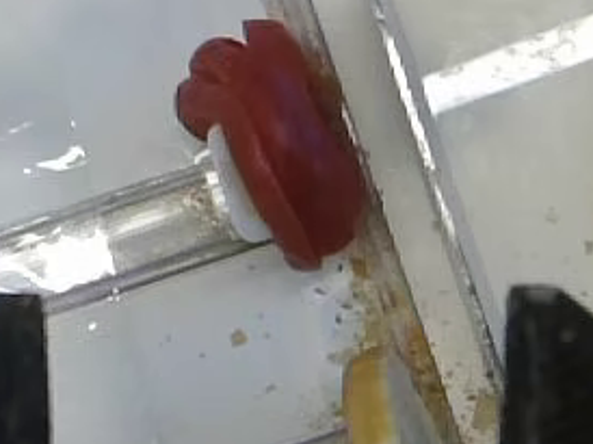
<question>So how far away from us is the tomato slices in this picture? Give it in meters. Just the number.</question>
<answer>0.326</answer>
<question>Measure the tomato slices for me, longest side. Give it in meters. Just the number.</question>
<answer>0.080</answer>
